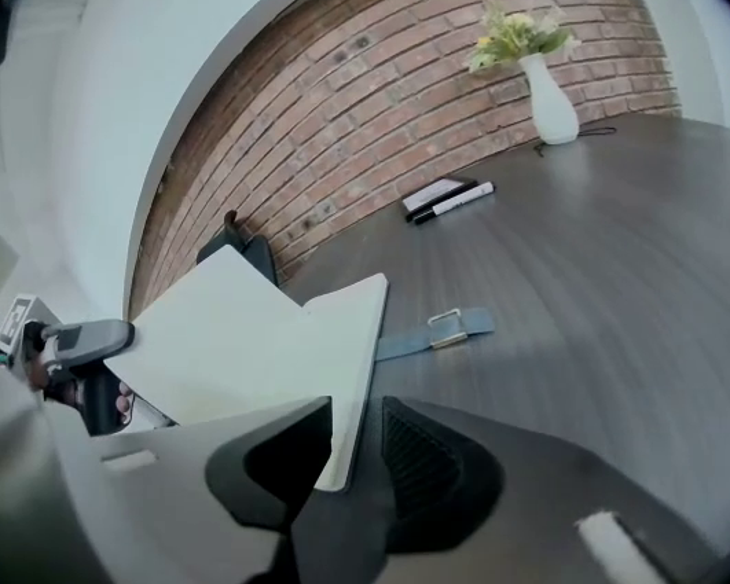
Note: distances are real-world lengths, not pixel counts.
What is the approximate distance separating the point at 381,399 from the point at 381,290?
121 millimetres

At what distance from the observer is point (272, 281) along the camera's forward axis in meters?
0.597

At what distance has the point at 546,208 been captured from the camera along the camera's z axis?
0.179 m

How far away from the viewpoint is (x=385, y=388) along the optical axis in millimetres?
134

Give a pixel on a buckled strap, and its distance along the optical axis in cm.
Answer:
(439, 333), 14.0 cm

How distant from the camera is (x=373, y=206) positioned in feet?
2.072

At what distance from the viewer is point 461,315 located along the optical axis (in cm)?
14.1

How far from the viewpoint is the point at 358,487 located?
8.7 centimetres

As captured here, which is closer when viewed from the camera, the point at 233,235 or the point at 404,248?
the point at 404,248

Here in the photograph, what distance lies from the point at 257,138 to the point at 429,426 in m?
0.824

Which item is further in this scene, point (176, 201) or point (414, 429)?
point (176, 201)

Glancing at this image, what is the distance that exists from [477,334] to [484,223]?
16.7cm

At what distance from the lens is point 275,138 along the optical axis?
0.543 metres

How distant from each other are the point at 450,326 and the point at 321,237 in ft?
2.191

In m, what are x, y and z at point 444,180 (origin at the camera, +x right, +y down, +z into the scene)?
(0.201, -0.281, 0.472)

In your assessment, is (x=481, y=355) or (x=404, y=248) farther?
(x=404, y=248)

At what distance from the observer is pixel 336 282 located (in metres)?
0.347

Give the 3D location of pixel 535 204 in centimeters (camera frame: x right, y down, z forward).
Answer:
(20.2, -10.5, 19.6)
